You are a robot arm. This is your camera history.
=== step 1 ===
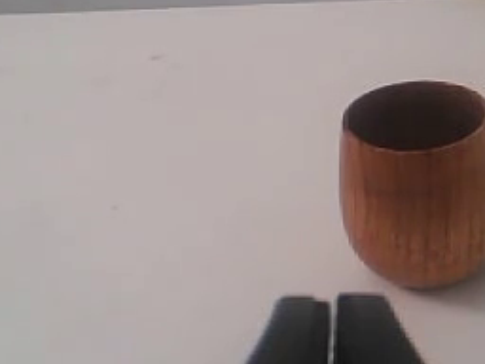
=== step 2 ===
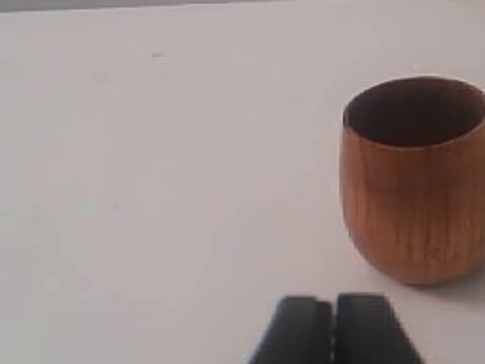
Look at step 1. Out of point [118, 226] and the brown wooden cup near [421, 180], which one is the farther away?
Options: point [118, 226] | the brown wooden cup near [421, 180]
point [118, 226]
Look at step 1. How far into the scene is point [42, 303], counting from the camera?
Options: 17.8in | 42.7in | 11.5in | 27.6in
17.8in
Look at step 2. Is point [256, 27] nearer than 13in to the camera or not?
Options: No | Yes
No
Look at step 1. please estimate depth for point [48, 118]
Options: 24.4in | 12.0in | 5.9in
24.4in
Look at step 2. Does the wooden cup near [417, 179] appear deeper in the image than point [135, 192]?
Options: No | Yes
No
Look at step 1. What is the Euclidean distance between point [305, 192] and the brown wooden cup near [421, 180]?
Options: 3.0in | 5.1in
5.1in
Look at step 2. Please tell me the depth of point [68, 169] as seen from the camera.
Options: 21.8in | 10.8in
21.8in
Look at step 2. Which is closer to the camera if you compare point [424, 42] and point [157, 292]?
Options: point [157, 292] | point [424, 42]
point [157, 292]
